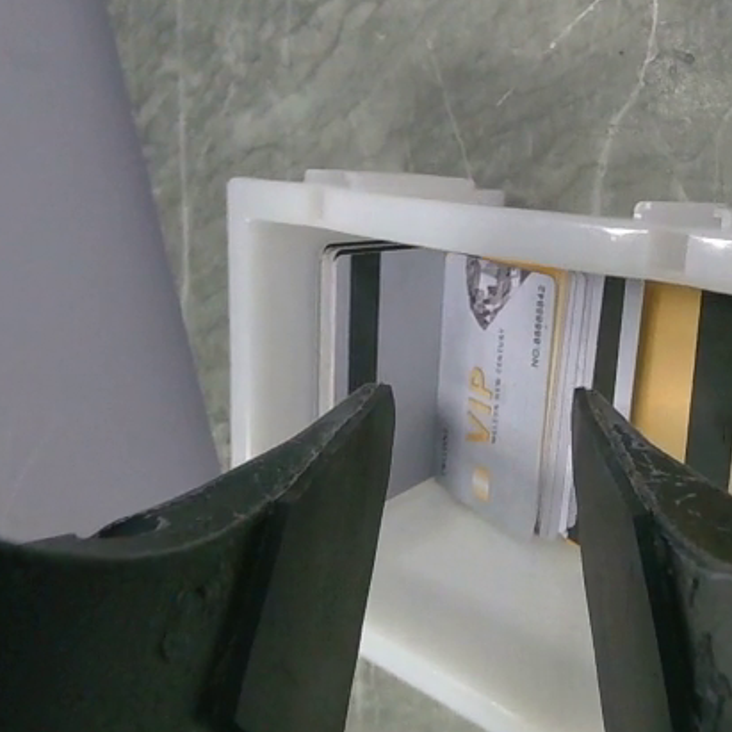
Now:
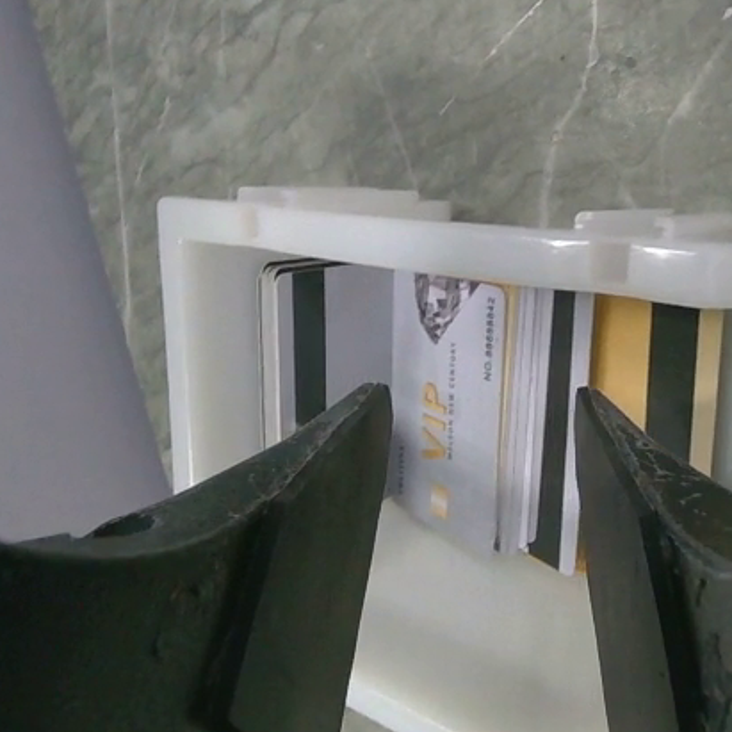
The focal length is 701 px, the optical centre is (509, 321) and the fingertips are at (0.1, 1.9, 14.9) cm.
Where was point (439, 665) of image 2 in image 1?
[479, 640]
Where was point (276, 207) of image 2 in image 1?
[342, 189]
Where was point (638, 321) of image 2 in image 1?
[686, 312]
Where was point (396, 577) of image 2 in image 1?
[435, 555]
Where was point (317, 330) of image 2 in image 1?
[372, 312]
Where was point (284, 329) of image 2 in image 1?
[340, 310]
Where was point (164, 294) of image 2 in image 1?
[230, 272]
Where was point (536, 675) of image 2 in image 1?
[574, 655]
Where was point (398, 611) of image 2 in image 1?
[437, 588]
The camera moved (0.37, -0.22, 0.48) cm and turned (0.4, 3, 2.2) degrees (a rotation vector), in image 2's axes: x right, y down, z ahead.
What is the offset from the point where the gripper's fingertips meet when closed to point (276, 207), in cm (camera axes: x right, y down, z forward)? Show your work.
Match in image 1: (342, 189)
Lens distortion: small
Without the rotation = (342, 189) rotated by (-0.4, -3, -2.2) degrees = (298, 200)
Shift in x = 298 - 276 = 22 px
Pixels from centre = 298 - 509 = -211 px
Depth = (focal length · move right - pixels from centre · move ahead) / shift = (701 · 0.37 - (-211) · 0.48) / 22 = (259.37 - (-101.28)) / 22 = 360.65 / 22 = 16.4 cm
Right of the camera = (x - centre x) · depth / focal length = (276 - 509) · 16.4 / 701 = -5.5 cm
Down from the camera = (y - centre y) · depth / focal length = (207 - 321) · 16.4 / 701 = -2.7 cm
From the fingertips = (right, down, depth) - fingertips = (-5.5, -2.7, 16.4) - (0.1, 1.9, 14.9) = (-5.6, -4.6, 1.5) cm
If I closed now, would that point be between the fingertips? no
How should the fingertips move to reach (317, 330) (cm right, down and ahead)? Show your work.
Match in image 1: (372, 312)
Lens distortion: small
Without the rotation = (372, 312) rotated by (-0.4, -3, -2.2) degrees = (333, 323)
Shift in x = 333 - 317 = 16 px
Pixels from centre = 333 - 509 = -176 px
Depth = (focal length · move right - pixels from centre · move ahead) / shift = (701 · 0.37 - (-176) · 0.48) / 16 = (259.37 - (-84.48)) / 16 = 343.85 / 16 = 21.5 cm
Right of the camera = (x - centre x) · depth / focal length = (317 - 509) · 21.5 / 701 = -5.9 cm
Down from the camera = (y - centre y) · depth / focal length = (330 - 321) · 21.5 / 701 = 0.3 cm
From the fingertips = (right, down, depth) - fingertips = (-5.9, 0.3, 21.5) - (0.1, 1.9, 14.9) = (-6.0, -1.6, 6.6) cm
If I closed now, would that point be between the fingertips? no
